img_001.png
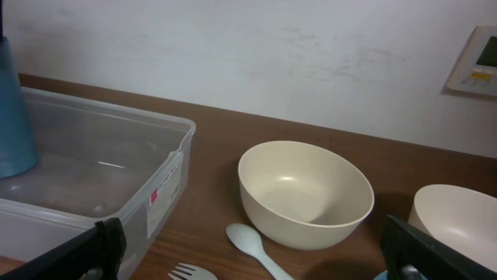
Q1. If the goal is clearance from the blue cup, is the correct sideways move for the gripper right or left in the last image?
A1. right

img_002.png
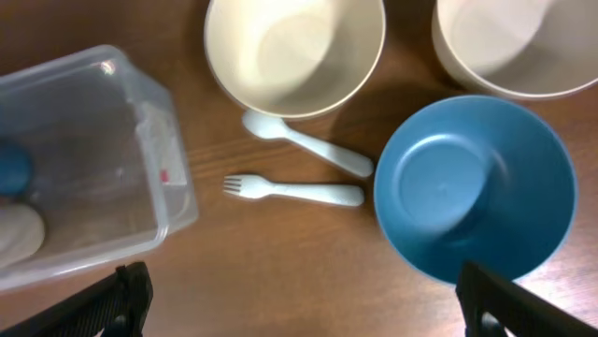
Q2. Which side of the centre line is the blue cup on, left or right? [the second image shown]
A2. right

